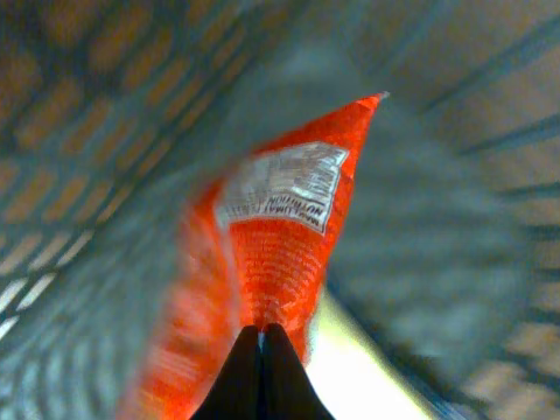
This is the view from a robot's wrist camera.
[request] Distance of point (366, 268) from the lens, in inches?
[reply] 9.8
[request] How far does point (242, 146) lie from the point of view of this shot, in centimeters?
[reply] 24.6
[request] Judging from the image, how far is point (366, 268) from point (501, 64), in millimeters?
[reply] 163
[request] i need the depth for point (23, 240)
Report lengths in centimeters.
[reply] 17.3
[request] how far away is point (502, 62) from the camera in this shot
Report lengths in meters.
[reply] 0.256
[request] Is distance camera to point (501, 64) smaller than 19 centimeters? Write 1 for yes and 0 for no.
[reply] 0
